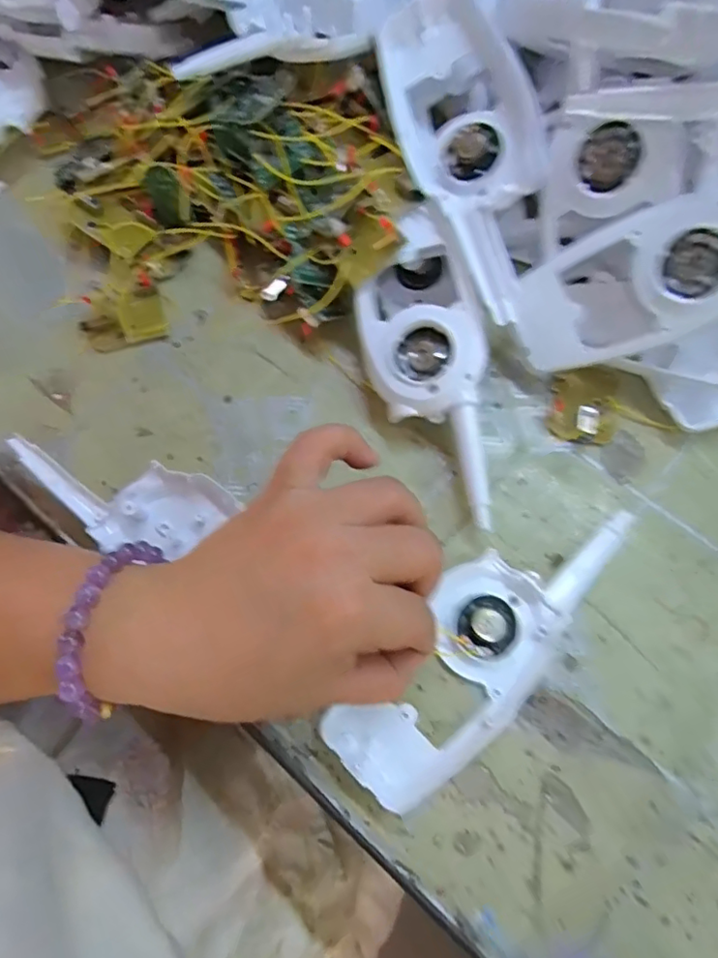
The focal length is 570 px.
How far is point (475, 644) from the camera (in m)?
0.25
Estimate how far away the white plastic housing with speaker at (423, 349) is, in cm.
27.7
